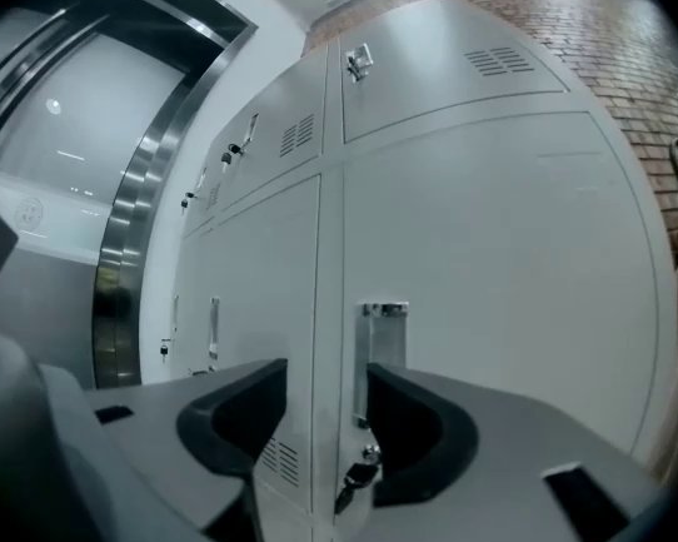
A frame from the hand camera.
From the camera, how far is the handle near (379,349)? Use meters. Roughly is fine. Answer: 0.14 metres
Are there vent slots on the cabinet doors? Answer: Yes, some of the cabinet doors have vent slots.
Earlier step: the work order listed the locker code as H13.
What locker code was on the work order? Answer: H13
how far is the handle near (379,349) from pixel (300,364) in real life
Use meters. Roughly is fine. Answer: 0.08 metres
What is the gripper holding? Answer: The gripper isn't holding anything between its jaws.
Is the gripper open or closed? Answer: The gripper is open.
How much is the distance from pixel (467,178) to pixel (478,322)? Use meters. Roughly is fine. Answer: 0.10 metres
